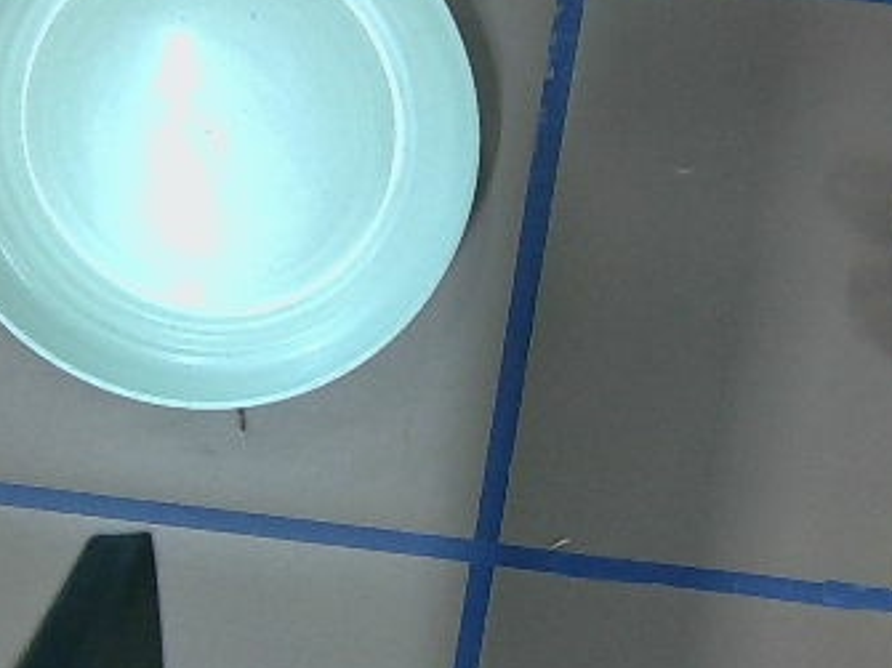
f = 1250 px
To be level with the plate seen at [198, 126], the gripper must still advance 29.7 cm.
Viewed through the wrist-mounted camera, the plate seen at [198, 126] is displaced vertically from the gripper's boresight by 2.4 cm up.
To line up with the plate seen at [198, 126], the gripper must shift left.
